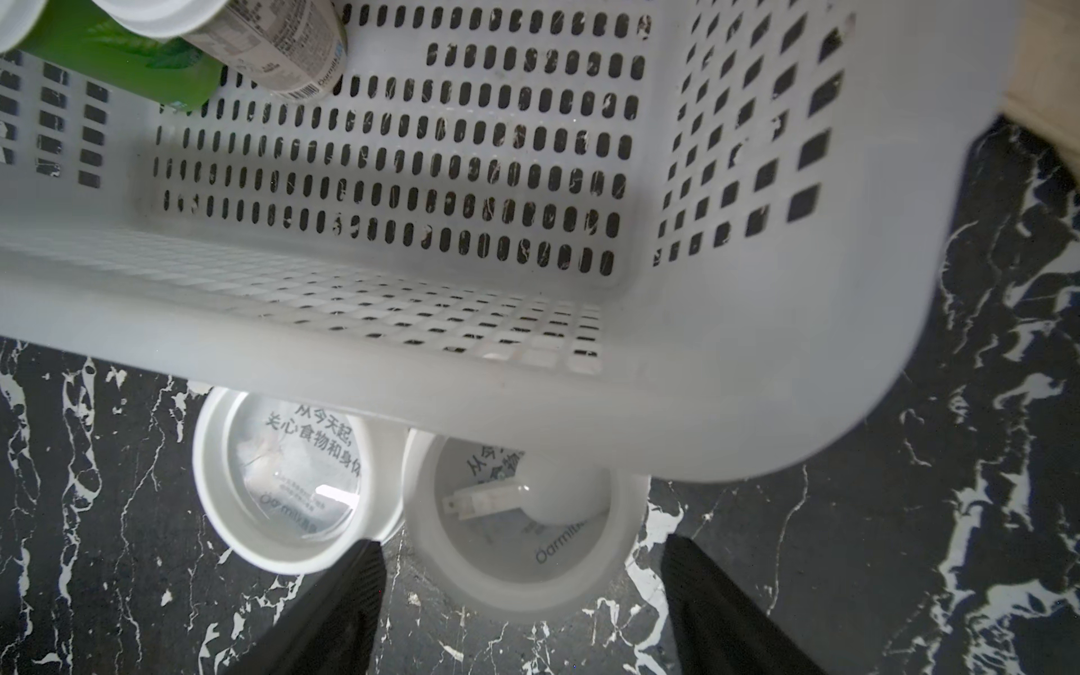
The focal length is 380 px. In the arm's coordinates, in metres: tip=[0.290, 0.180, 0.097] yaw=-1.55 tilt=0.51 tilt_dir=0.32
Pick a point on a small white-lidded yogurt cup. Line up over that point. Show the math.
Small white-lidded yogurt cup: at (298, 469)
Spot straight below the gripper: (534, 528)
Gap right in the image ≈ -0.079 m
Gap up in the image ≈ 0.012 m
Image right, in the arm's axes = (cos(yaw), sin(yaw)) = (cos(-1.55), sin(-1.55)) = (0.021, -1.000)
Image up, in the arm's axes = (-sin(yaw), cos(yaw)) = (1.000, 0.021)
Move = gap right × image right + gap up × image up = -0.079 × (0.021, -1.000) + 0.012 × (1.000, 0.021) = (0.010, 0.079) m
New position = tip + move = (0.290, 0.180) + (0.010, 0.079) = (0.300, 0.259) m
Length of the move = √(0.010² + 0.079²) = 0.080 m
Lined up to begin with (within 0.02 m)? 0.080 ≥ 0.02, so no
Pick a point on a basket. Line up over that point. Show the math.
Basket: at (590, 235)
Spot straight below the gripper: (534, 528)
Gap right in the image ≈ 0.016 m
Gap up in the image ≈ 0.097 m
Image right, in the arm's axes = (cos(yaw), sin(yaw)) = (cos(-1.55), sin(-1.55)) = (0.021, -1.000)
Image up, in the arm's axes = (-sin(yaw), cos(yaw)) = (1.000, 0.021)
Move = gap right × image right + gap up × image up = 0.016 × (0.021, -1.000) + 0.097 × (1.000, 0.021) = (0.097, -0.014) m
New position = tip + move = (0.290, 0.180) + (0.097, -0.014) = (0.387, 0.166) m
Length of the move = √(0.097² + (-0.014)²) = 0.098 m
Lined up to begin with (within 0.02 m)? 0.098 ≥ 0.02, so no
